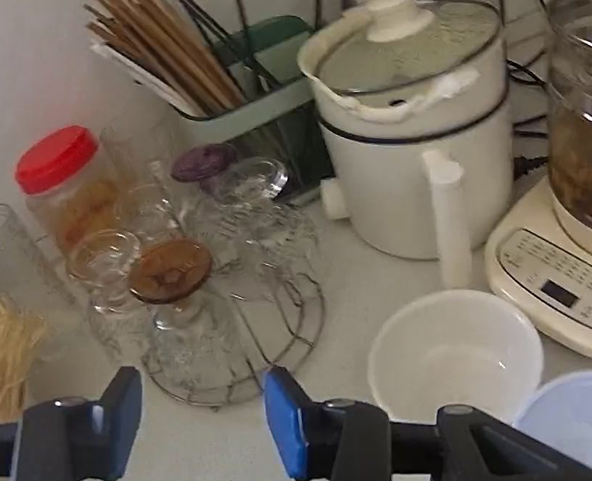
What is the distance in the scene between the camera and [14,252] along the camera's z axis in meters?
0.443

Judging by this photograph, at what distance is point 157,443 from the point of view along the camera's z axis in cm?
40.2

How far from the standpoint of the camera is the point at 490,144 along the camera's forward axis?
15.95 inches

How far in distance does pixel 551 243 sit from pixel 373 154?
16.4 cm

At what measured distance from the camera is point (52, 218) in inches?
19.46

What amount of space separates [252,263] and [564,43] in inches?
11.35

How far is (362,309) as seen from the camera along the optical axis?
457 millimetres

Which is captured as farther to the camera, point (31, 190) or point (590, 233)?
point (31, 190)

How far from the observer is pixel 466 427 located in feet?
0.282

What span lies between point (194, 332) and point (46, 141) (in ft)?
0.983

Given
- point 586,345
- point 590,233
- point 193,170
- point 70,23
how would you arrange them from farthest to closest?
point 70,23, point 193,170, point 590,233, point 586,345

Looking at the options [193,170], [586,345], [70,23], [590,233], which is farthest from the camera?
[70,23]

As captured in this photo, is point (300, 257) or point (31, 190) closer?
point (300, 257)

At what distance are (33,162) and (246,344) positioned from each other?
0.907 ft

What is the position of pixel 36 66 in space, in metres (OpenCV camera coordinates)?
(-0.266, -0.187, 0.496)

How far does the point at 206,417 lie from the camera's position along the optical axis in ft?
1.349

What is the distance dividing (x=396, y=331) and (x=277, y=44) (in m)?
0.328

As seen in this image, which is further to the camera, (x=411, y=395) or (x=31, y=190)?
(x=31, y=190)

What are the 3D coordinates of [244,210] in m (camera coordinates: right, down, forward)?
(-0.040, -0.023, 0.409)

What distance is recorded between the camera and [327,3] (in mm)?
535

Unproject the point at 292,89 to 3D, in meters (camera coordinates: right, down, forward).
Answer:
(-0.001, -0.145, 0.505)

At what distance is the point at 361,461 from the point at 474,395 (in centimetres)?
32.0

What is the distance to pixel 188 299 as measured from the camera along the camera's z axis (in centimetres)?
36.4
